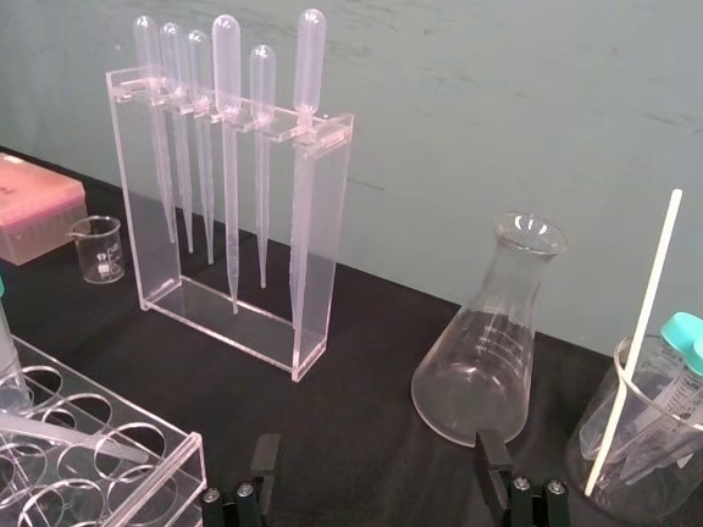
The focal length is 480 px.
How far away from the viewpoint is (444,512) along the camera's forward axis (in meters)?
0.281

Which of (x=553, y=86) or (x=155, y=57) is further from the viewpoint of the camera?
(x=553, y=86)

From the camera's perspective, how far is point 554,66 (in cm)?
56.7

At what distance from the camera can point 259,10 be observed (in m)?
0.696

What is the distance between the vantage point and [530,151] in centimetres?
62.1

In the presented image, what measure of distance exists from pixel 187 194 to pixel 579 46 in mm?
469

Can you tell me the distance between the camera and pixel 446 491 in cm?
29.4

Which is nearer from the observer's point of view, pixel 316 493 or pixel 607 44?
pixel 316 493

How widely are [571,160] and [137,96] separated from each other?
509 millimetres

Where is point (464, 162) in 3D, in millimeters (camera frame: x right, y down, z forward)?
(155, -138, 666)

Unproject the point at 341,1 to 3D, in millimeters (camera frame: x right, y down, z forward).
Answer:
(-14, -344, 641)

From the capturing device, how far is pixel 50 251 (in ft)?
1.500

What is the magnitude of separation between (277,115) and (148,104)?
0.088 metres

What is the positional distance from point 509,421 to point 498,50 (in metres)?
0.458

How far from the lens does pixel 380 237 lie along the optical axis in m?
0.785

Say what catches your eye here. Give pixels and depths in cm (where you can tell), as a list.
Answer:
- beaker [657, 462]
- stirring rod [641, 328]: 29.1 cm

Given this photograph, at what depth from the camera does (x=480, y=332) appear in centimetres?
29.6

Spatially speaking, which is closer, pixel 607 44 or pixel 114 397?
pixel 114 397
